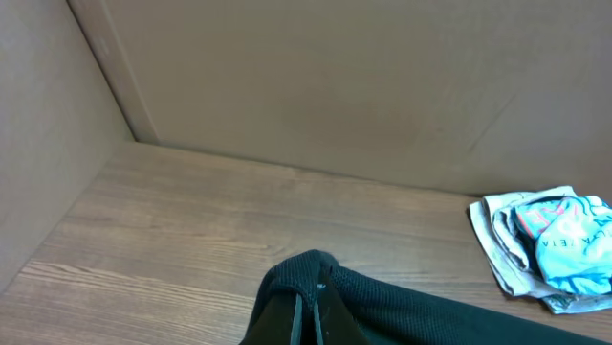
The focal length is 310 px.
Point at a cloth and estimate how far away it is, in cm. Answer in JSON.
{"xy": [564, 223], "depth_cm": 64.9}
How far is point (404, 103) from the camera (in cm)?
65.4
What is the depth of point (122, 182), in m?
0.781
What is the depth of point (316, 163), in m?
0.852
